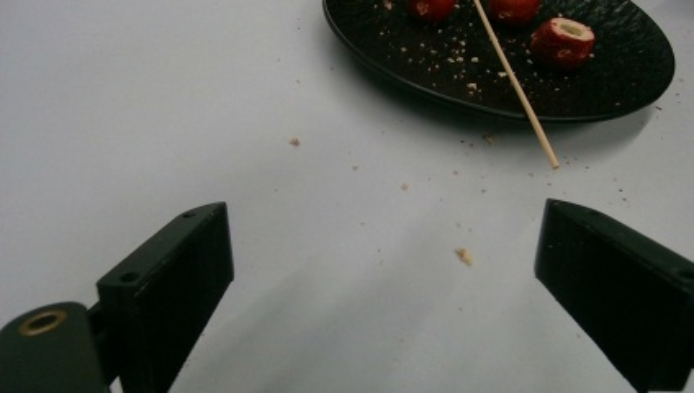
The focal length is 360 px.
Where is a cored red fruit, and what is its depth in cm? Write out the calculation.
Pixel: (562, 40)
Edges: (534, 34), (589, 53)
Size in the image = sqrt((589 - 534)**2 + (53 - 34)**2) = 58 px
Physical size ~ 3.1 cm
Depth = focal length * physical size / size in the image = 360 * 3.1 / 58 = 19.2 cm
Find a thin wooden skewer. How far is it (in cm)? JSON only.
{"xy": [526, 103], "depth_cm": 15.8}
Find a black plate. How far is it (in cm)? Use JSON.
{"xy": [437, 59], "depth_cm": 20.3}
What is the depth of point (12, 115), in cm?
17.2
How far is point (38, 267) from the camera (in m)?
0.128
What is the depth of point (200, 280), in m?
0.079
